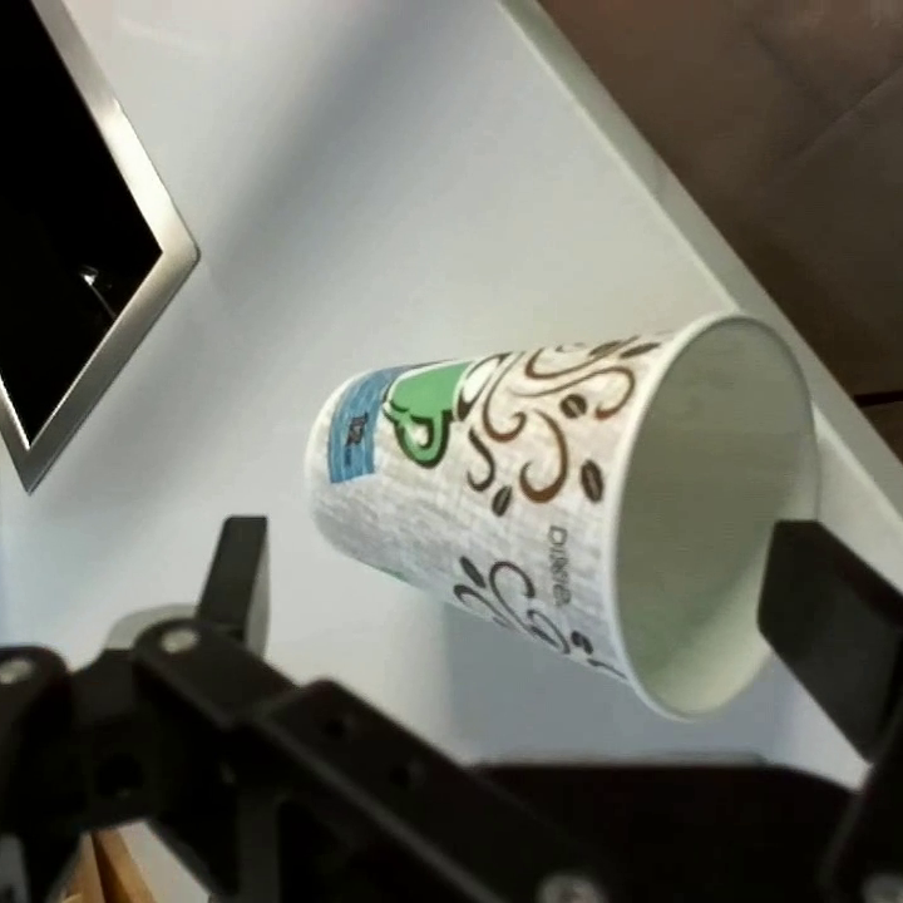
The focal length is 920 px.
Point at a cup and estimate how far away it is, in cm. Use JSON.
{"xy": [563, 480], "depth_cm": 18.3}
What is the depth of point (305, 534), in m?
0.35
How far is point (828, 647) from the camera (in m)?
0.14
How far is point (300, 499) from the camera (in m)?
0.35
